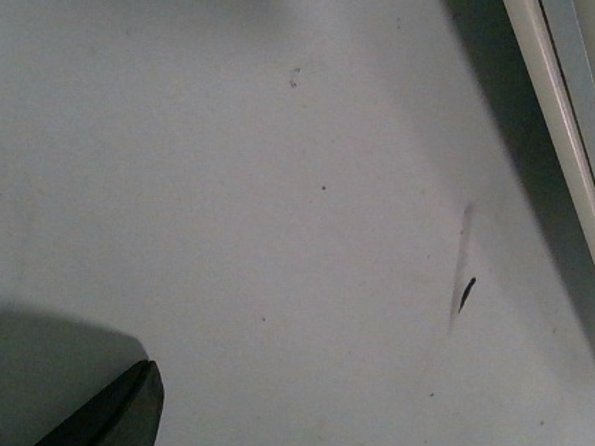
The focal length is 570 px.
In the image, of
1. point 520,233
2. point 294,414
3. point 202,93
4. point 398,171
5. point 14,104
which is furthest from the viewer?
point 520,233

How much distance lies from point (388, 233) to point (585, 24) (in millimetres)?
67

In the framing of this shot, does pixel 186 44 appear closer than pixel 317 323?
Yes

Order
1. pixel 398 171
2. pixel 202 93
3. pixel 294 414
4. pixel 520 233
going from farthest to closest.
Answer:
pixel 520 233 → pixel 398 171 → pixel 294 414 → pixel 202 93

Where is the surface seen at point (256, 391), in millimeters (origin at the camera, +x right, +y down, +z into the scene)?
(-9, 35, 119)

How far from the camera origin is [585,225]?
16.8cm

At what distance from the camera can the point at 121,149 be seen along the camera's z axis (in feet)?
0.31

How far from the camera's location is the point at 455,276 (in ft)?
0.58

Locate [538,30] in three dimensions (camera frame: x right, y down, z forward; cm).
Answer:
(5.5, -4.3, 12.7)

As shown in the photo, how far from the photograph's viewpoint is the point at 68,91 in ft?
0.29

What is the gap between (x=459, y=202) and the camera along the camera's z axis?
0.17m

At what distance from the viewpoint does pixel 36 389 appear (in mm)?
88

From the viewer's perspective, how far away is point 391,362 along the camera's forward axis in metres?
0.15

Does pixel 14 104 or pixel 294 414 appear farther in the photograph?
pixel 294 414

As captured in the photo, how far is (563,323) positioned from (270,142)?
0.20 m

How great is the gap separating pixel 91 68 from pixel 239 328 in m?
0.06

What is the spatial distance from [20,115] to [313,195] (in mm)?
61

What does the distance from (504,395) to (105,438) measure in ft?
0.57

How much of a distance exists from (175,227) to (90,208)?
0.02 meters

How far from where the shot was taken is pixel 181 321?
10.4 cm

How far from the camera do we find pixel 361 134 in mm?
136

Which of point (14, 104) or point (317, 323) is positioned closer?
point (14, 104)

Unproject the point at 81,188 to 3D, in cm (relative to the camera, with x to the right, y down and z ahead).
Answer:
(-3.4, -0.5, 9.0)
